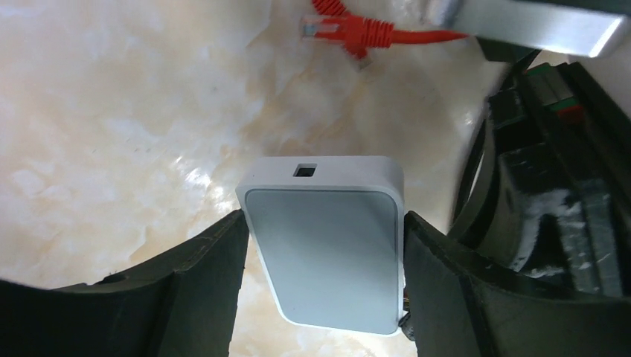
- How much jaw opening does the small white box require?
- 0.063 m
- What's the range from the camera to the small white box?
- 0.123 m
